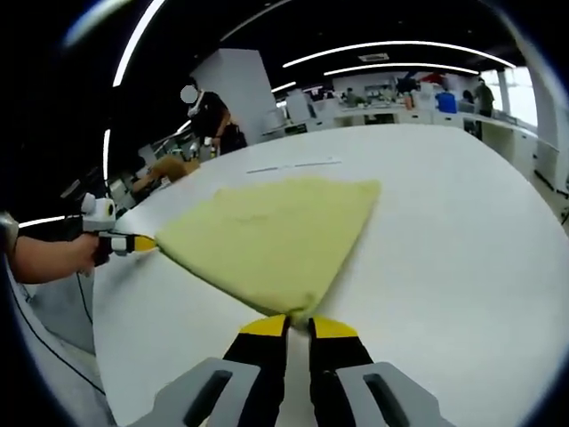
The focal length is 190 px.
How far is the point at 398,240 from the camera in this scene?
0.15 meters

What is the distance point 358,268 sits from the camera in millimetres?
141

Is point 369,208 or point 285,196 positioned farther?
point 285,196

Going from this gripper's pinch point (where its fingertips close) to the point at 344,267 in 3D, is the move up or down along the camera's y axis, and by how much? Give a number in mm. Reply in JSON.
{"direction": "up", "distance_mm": 23}

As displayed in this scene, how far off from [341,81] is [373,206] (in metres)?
6.01

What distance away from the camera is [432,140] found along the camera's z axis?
1.210ft

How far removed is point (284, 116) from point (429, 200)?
9.257 ft

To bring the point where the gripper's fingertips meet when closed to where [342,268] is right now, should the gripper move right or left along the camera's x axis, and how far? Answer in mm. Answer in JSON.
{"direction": "right", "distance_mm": 29}

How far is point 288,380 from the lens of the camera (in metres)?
0.09

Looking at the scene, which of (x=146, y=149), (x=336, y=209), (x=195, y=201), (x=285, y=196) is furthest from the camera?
(x=146, y=149)

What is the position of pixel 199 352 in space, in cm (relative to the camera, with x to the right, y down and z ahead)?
(-7.5, 10.1, 11.3)

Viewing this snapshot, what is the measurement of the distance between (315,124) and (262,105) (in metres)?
1.30

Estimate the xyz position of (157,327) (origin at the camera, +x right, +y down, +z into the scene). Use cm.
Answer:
(-14.3, 10.6, 13.9)

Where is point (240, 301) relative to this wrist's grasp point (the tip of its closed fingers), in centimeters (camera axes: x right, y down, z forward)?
(-5.7, 0.9, 2.2)

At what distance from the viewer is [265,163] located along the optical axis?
56.5 centimetres

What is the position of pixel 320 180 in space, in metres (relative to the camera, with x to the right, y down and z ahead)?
(0.044, -0.076, 0.298)

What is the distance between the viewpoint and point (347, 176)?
0.30 meters

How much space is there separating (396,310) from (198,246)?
0.783 feet

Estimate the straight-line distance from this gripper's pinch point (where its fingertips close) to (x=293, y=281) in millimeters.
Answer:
23

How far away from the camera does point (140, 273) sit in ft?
0.77

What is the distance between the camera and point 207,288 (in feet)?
0.56

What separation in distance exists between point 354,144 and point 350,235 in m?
0.41

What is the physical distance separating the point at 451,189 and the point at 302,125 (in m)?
2.45

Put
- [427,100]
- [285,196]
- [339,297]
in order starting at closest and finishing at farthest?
[339,297] → [285,196] → [427,100]

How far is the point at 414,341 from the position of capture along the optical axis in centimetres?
8.1

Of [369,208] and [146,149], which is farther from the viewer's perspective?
[146,149]
